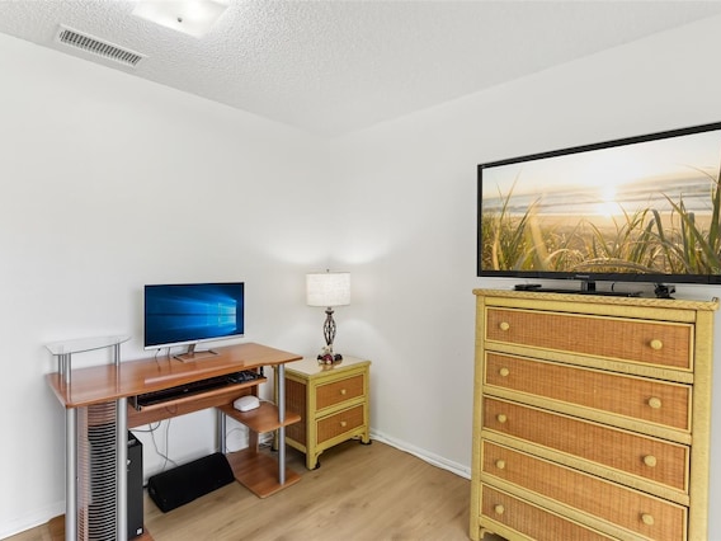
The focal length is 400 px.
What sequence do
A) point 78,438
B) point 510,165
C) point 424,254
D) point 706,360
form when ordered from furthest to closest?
point 424,254 > point 510,165 > point 78,438 > point 706,360

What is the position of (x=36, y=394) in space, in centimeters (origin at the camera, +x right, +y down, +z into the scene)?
(-173, 66, 207)

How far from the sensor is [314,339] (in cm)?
344

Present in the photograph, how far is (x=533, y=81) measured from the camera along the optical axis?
7.79ft

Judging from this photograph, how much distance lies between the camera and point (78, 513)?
1885 mm

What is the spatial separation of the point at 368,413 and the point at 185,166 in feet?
7.38

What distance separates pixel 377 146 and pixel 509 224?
1.36 m

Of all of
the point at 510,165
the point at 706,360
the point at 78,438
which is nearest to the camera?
the point at 706,360

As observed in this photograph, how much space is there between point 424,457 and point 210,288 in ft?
6.26

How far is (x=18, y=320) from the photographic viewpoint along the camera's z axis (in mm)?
2021

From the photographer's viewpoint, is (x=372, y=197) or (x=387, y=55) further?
(x=372, y=197)

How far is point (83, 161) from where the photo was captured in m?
2.23

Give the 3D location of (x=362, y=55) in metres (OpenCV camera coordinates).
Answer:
(0.01, -1.16, 2.15)

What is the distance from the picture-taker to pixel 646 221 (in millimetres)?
1900

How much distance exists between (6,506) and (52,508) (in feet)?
0.68

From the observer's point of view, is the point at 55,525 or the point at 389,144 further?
the point at 389,144

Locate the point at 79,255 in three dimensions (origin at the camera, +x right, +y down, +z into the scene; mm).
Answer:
(-1591, -83, 2209)

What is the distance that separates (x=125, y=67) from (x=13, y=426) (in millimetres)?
2054

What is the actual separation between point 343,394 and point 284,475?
664mm

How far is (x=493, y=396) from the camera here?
2022 mm

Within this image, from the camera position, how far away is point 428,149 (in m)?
2.88

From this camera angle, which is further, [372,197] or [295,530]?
[372,197]

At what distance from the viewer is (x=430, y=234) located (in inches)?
113
